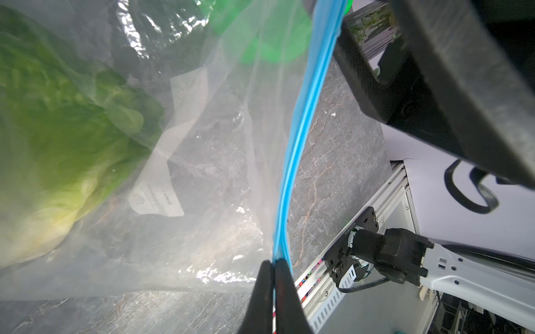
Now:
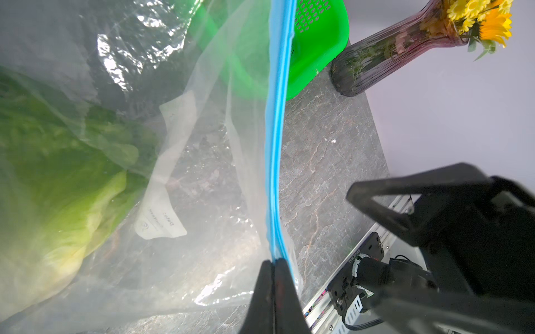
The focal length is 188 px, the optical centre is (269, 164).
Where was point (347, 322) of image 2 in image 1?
[342, 287]
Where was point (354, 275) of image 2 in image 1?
[350, 245]
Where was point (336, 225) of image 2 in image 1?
[333, 198]
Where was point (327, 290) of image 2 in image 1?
[323, 260]
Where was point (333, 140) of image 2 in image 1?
[333, 113]
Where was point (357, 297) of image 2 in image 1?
[351, 267]
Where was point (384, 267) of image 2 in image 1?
[379, 237]
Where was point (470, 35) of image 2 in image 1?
out of view
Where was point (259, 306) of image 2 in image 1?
on the gripper
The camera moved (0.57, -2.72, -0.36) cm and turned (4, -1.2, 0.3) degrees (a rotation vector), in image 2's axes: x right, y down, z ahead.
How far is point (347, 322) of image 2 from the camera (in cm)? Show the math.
Match in image 1: (342, 287)
Lens distortion: small, but non-square pixels can throw off triangulation
Depth by eye ~ 40.2 cm
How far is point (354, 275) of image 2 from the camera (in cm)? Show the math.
Match in image 1: (350, 245)
Lens distortion: small, but non-square pixels can throw off triangulation
Depth by eye ~ 41.7 cm
